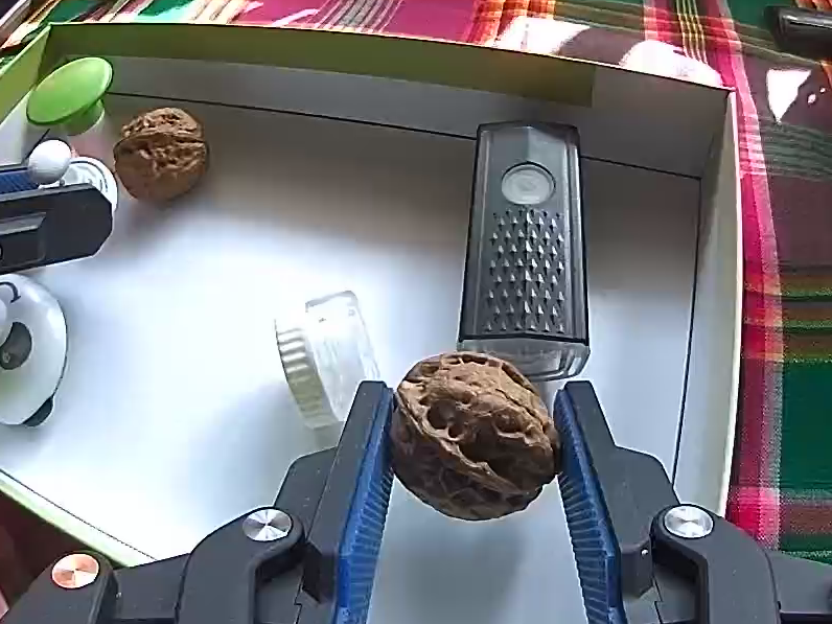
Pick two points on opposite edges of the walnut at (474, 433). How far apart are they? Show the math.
Physical size: about 3.0 cm
Opposite edges: (474, 352), (474, 521)
Apparent size = 521 - 352 = 169 px
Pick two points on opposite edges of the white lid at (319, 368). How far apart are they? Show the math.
Physical size: about 1.8 cm
Opposite edges: (286, 379), (373, 352)
Apparent size = sqrt((373 - 286)^2 + (379 - 352)^2) = 91 px
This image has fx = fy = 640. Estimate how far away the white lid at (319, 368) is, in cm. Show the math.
Depth = focal length * physical size / apparent size = 640 * 1.8 / 91 = 12.7 cm
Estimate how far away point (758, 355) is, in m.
0.149
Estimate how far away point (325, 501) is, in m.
0.082
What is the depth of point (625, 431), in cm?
13.6
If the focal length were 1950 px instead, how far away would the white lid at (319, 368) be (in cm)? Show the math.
Depth = focal length * physical size / apparent size = 1950 * 1.8 / 91 = 38.6 cm
